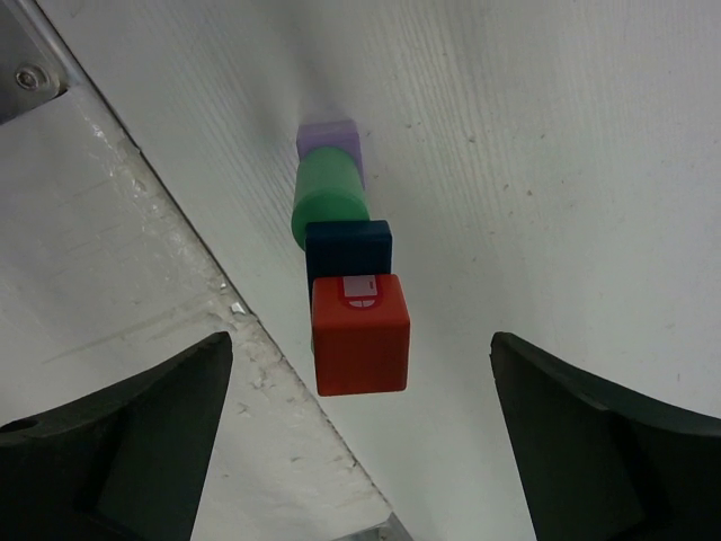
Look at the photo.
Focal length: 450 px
If an editor dragged the two together until they overlapped, respecting occlusion by depth, which of the red wood block near [362, 321] or the pale purple block near [339, 134] would stay fully visible?
The red wood block.

If a waterline drawn on the image rose steadily from its bottom edge, which of the pale purple block near [339, 134] or the red wood block near [362, 321] would it reach last?
The pale purple block.

